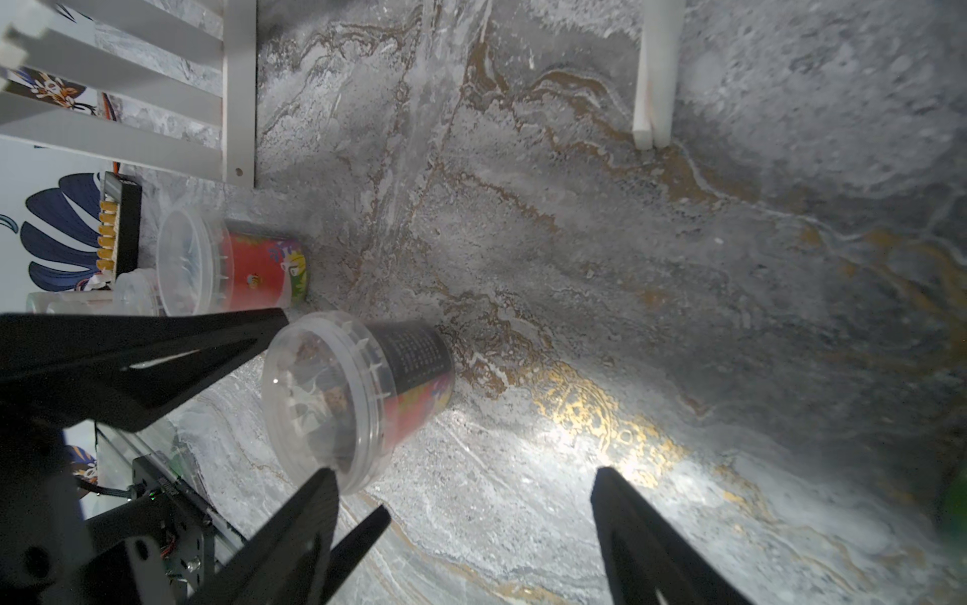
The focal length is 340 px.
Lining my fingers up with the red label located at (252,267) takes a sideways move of 0.130 meters to the left.
